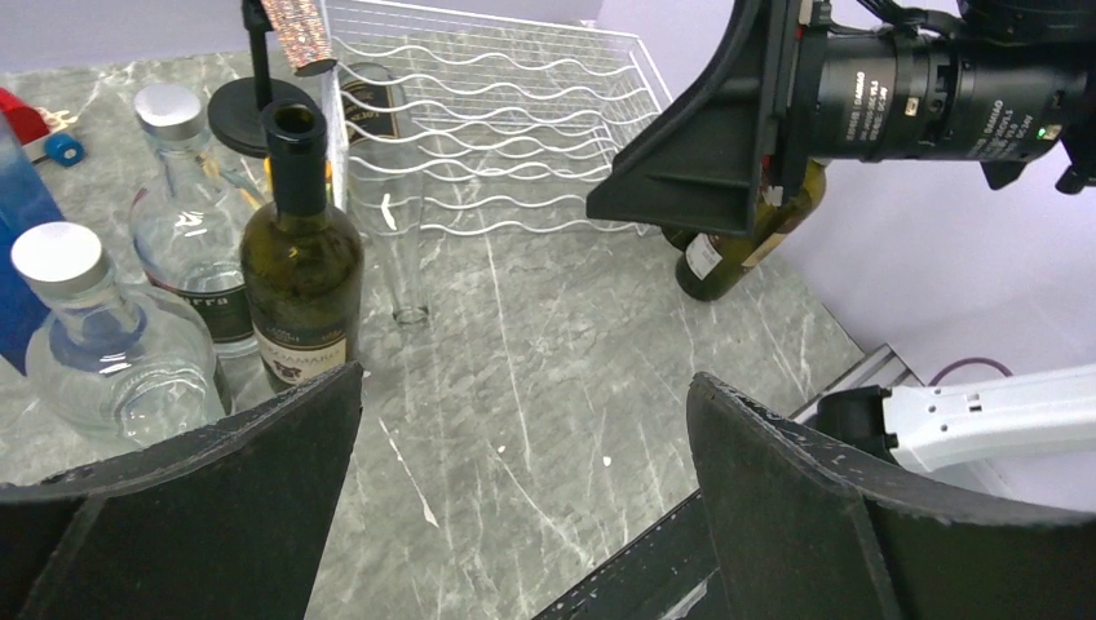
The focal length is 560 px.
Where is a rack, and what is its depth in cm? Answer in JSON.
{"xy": [534, 96], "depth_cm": 77.4}
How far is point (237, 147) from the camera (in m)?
0.589
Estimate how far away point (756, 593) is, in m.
0.102
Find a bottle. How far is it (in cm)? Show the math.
Position in the image: (303, 244)
Endpoints: (241, 252), (357, 232)
Apparent size = √((357 - 241)² + (252 - 232)²) = 118 px
Actual size ≈ 6.8 cm
Distance from the camera = focal length · actual size / apparent size = 560 · 6.8 / 118 = 32.3 cm
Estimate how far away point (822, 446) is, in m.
0.095
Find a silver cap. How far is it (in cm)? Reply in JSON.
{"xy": [166, 102], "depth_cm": 30.8}
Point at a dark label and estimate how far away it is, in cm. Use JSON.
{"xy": [359, 89], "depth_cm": 61.2}
